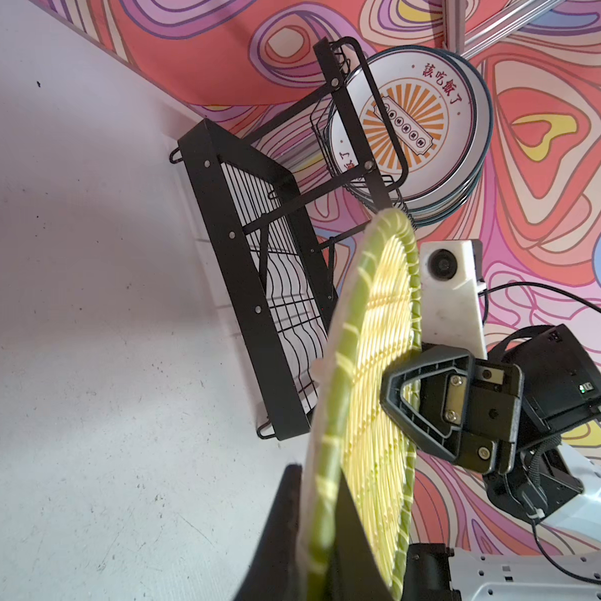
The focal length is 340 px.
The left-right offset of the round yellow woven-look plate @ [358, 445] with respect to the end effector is 2 centimeters right.
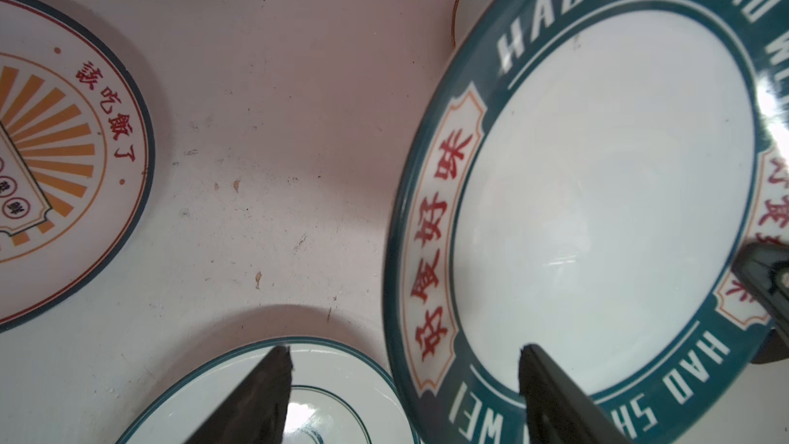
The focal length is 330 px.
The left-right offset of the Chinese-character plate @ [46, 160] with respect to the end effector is 21 centimeters left.
